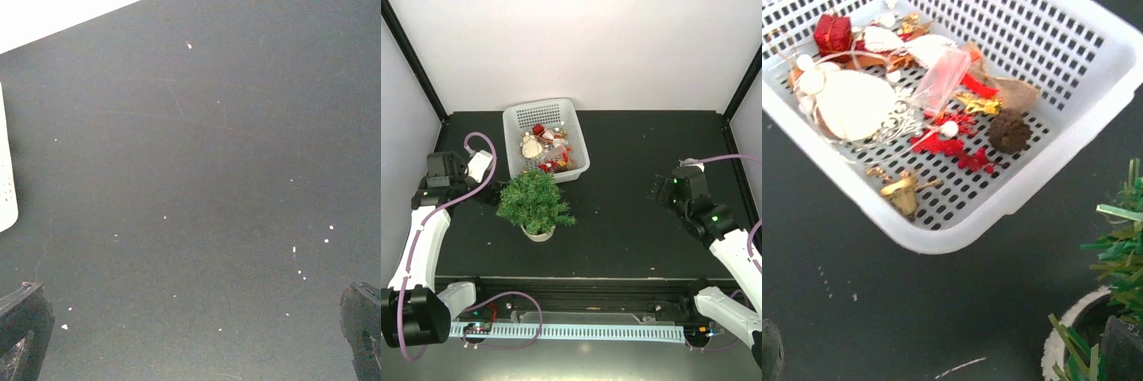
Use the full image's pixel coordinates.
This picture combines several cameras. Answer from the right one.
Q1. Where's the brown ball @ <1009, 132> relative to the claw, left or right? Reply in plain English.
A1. My answer: right.

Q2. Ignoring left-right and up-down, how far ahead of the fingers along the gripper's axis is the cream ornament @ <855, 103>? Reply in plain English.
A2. Close to 0.278 m.

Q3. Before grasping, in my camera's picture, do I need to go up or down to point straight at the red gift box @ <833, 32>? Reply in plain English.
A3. Up, toward the red gift box @ <833, 32>.

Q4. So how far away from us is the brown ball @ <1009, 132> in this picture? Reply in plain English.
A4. I'd estimate 0.323 m.

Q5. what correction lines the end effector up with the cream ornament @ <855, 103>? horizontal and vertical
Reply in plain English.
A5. The move is 0.087 m to the left and 0.025 m up.

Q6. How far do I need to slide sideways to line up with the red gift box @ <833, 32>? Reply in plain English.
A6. From here, 0.116 m to the left.

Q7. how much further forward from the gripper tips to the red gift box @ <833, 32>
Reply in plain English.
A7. 0.334 m more.

